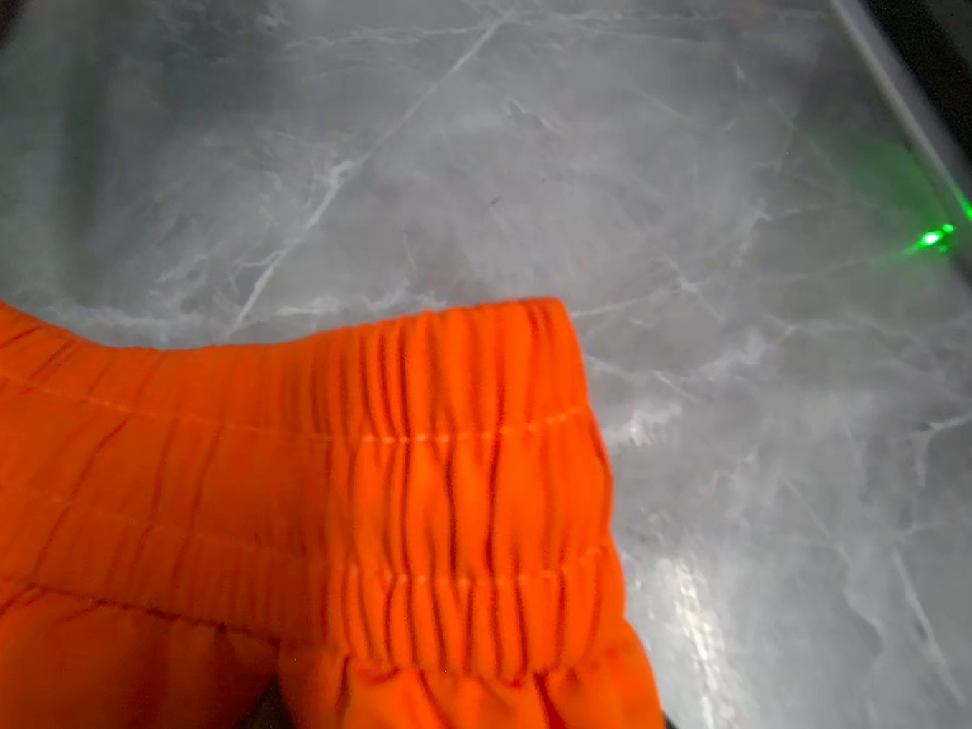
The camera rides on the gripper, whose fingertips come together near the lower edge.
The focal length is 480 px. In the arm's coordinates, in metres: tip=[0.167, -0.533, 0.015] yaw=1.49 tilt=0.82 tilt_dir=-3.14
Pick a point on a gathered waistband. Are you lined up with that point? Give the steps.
Gathered waistband: at (450, 474)
Where the gripper would land, going straight down: (452, 710)
Error right in the image ≈ 0.001 m
Error up in the image ≈ 0.040 m
Image right, in the arm's axes = (cos(yaw), sin(yaw)) = (cos(1.49), sin(1.49)) = (0.081, 0.997)
Image up, in the arm's axes = (-sin(yaw), cos(yaw)) = (-0.997, 0.081)
Move = error right · image right + error up · image up = 0.001 · (0.081, 0.997) + 0.040 · (-0.997, 0.081) = (-0.040, 0.004) m
Target = tip + move = (0.167, -0.533) + (-0.040, 0.004) = (0.127, -0.529) m
Length of the move = √((-0.040)² + 0.004²) = 0.040 m
Lined up (within 0.02 m)? 0.040 ≥ 0.02, so no
